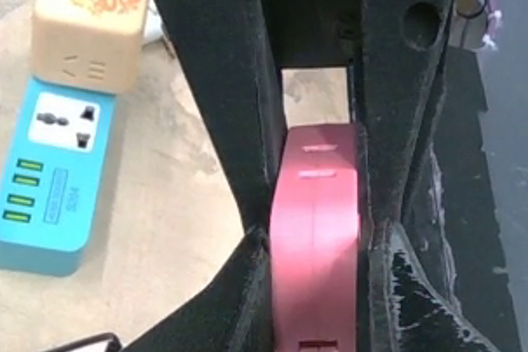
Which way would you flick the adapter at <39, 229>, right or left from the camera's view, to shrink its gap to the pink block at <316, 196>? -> Right
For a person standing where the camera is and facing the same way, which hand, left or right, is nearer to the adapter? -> Left
